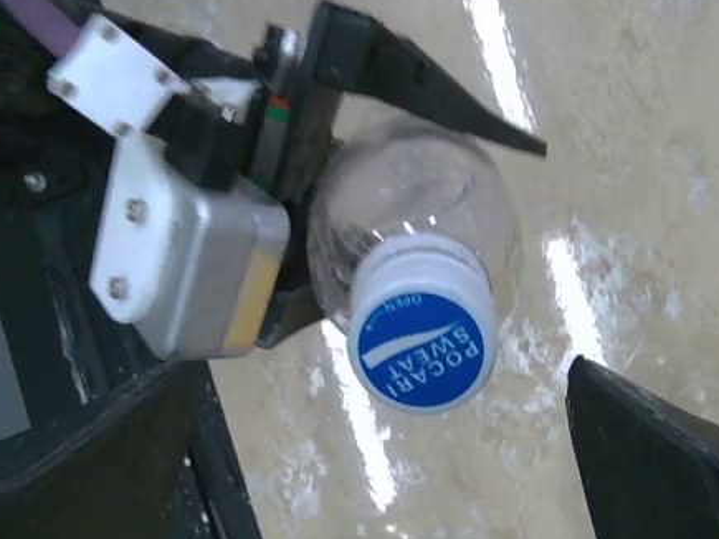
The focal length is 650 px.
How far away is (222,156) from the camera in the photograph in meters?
0.15

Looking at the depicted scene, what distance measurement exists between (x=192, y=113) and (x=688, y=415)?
11.5 cm

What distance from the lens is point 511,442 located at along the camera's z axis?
42.3 centimetres

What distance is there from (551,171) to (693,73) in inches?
4.17

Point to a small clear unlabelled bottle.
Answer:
[412,224]

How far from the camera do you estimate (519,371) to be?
423mm

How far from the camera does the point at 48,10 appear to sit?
0.13 metres

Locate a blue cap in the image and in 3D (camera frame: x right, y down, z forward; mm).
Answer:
(420, 348), at (12, 15, 123)

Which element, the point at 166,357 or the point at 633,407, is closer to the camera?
the point at 633,407

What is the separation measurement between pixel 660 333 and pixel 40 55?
14.61 inches

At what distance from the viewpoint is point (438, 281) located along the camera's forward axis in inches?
4.77

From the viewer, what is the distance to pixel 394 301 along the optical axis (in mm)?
122

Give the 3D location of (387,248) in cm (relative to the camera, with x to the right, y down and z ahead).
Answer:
(0.6, -0.4, 13.9)

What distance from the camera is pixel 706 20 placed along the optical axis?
1.318ft

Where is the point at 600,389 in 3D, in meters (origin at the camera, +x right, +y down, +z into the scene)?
(0.046, 0.023, 0.122)

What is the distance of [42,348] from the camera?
18.90 inches

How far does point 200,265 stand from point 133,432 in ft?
0.15

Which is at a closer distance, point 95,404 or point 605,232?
point 95,404

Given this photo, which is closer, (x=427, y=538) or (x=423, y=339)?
(x=423, y=339)
